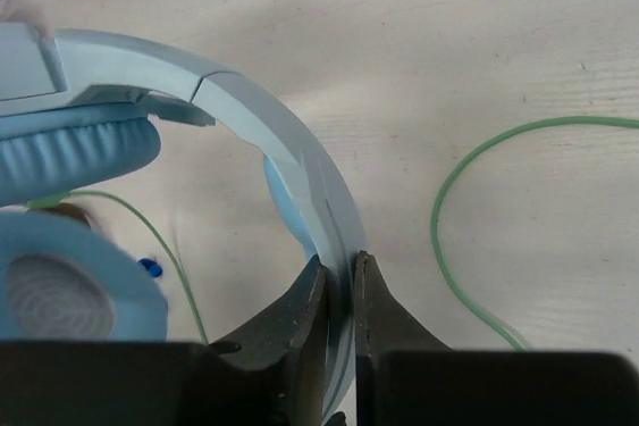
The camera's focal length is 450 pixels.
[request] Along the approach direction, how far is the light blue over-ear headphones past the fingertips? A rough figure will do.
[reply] 9 mm
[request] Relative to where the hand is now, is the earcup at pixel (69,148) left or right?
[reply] Left
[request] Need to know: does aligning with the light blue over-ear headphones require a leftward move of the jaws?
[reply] Yes
